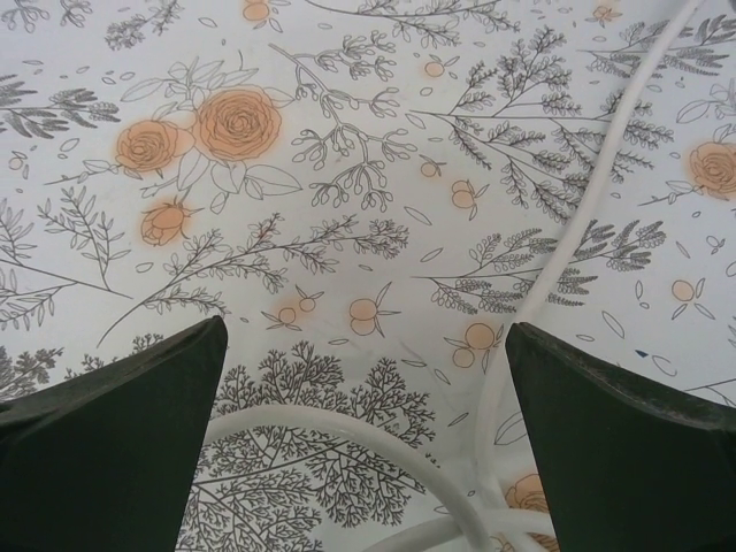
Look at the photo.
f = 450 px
1. Pick the farther one: pixel column 409, row 514 or pixel column 669, row 193.
pixel column 669, row 193
2. Pixel column 503, row 202 is how far from pixel column 446, row 114?
5.0 cm
3. Out of pixel column 265, row 534 and pixel column 561, row 106, which one is the farther away?
pixel column 561, row 106
4. Along the viewing direction, how far away is pixel column 503, row 202?
19.8 cm
5. Looking at this photo, what's the depth of pixel column 446, row 114?
21.0 cm
6. please estimate depth for pixel column 606, row 50
22.4 cm
7. Estimate how far pixel column 409, row 514 lies from pixel column 265, row 534 in the physical scene.
5.2 cm
